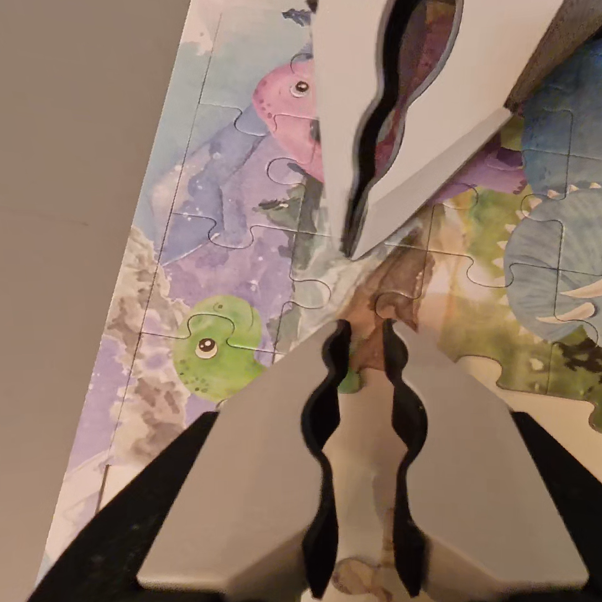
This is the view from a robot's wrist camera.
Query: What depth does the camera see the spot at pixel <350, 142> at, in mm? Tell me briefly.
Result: The camera sees the spot at pixel <350, 142> at a depth of 137 millimetres.
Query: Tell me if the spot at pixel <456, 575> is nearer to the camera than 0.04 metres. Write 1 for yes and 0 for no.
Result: 0
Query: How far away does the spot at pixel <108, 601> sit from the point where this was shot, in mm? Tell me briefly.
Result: The distance between the lens and the spot at pixel <108, 601> is 60 millimetres.
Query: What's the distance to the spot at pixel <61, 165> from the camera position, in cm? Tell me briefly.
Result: The estimated depth of the spot at pixel <61, 165> from the camera is 19.5 centimetres.
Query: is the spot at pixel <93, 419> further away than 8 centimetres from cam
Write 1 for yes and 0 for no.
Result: 1
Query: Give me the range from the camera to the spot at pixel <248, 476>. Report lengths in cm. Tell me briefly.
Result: The depth of the spot at pixel <248, 476> is 7.9 centimetres.
